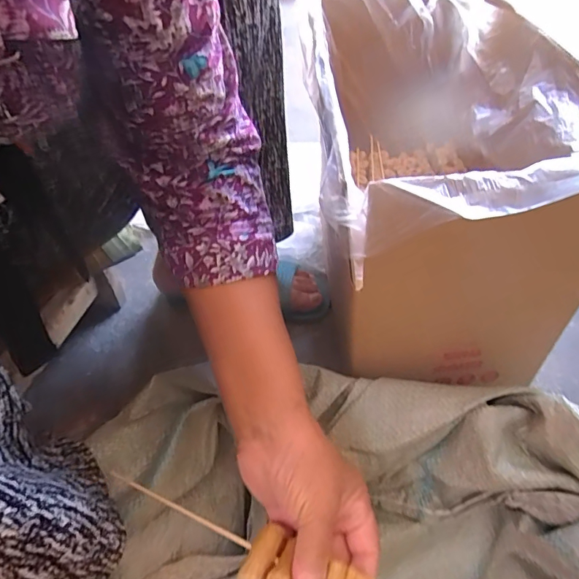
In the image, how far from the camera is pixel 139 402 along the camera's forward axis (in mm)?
436

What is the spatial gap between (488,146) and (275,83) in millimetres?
227

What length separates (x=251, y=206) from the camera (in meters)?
0.331

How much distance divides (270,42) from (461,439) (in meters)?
0.397

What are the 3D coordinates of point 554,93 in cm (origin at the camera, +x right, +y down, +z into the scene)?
(22.9, -17.0, 36.5)

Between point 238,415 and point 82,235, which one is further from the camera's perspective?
point 82,235

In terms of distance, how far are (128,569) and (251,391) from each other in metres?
0.211

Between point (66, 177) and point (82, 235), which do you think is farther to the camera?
point (82, 235)

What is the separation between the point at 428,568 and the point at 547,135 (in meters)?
0.374

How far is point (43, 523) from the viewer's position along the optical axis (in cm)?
24.3

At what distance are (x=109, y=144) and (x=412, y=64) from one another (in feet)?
1.206

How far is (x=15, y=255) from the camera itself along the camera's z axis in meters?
0.381

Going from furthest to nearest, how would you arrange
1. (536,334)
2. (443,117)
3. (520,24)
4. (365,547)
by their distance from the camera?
(443,117) → (520,24) → (536,334) → (365,547)

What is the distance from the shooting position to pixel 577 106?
13.23 inches

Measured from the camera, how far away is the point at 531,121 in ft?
1.185

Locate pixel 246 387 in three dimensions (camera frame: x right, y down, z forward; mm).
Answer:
(-29, 68, 309)

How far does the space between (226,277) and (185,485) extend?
0.202 m

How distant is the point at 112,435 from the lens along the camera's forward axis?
403 millimetres

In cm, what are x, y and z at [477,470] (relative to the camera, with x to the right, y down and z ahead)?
(14.7, 14.1, 33.1)

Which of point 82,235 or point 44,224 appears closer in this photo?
point 44,224

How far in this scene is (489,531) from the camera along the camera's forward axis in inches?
14.71

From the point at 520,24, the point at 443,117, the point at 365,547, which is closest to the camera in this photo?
the point at 365,547

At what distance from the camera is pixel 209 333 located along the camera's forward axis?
0.324 meters
